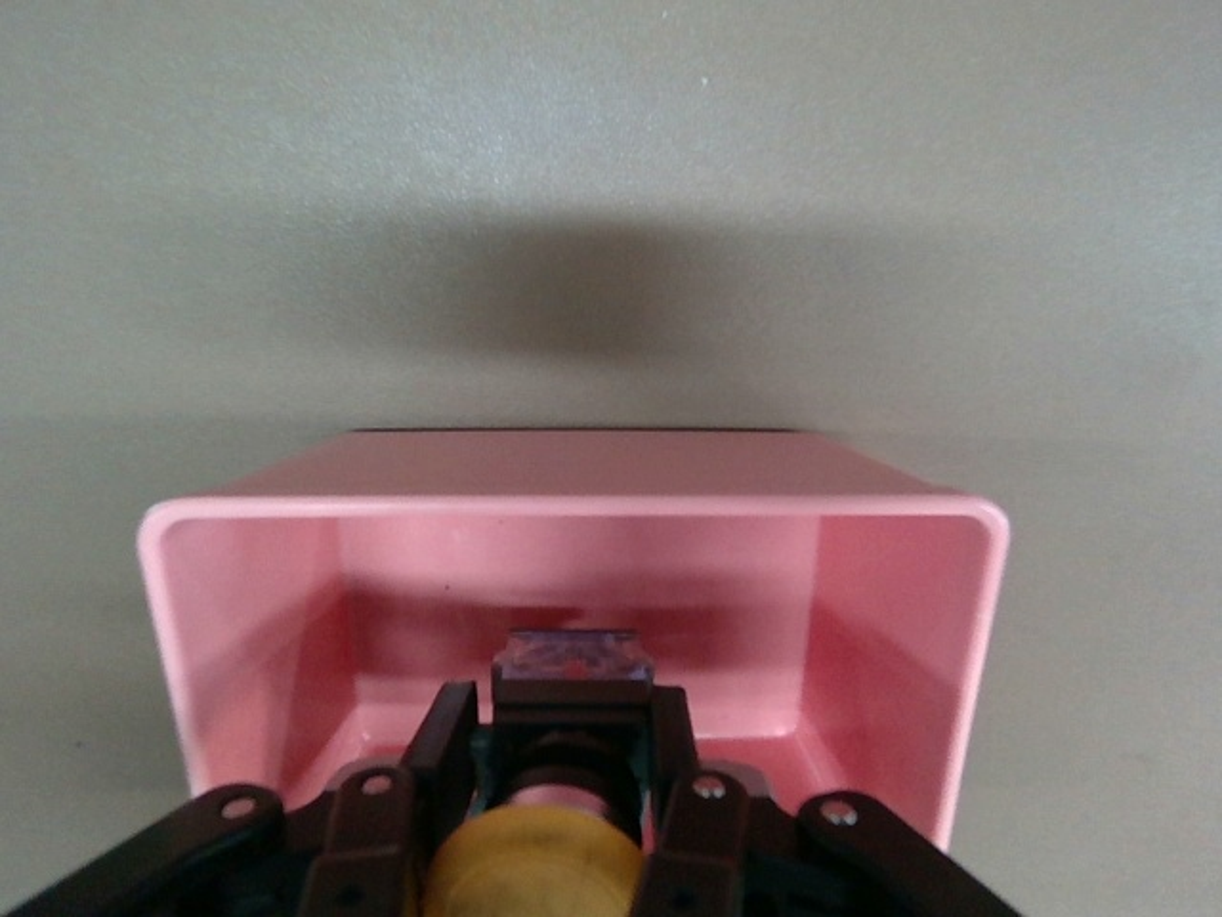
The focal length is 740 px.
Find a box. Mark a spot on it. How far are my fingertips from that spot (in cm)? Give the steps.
Where the fingertips would meet: at (567, 730), depth ≈ 16.4 cm
Box: at (799, 583), depth ≈ 20.7 cm
Ahead = object depth - fingertip depth = 20.7 - 16.4 = 4.3 cm
Right of the fingertips ≈ 6.2 cm
Down from the fingertips ≈ -2.5 cm
Total distance = √(ahead² + right² + down²) = √(4.3² + 6.2² + (-2.5)²) = 7.9 cm
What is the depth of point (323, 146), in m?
0.17
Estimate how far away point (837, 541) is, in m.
0.19
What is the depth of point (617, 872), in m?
0.11
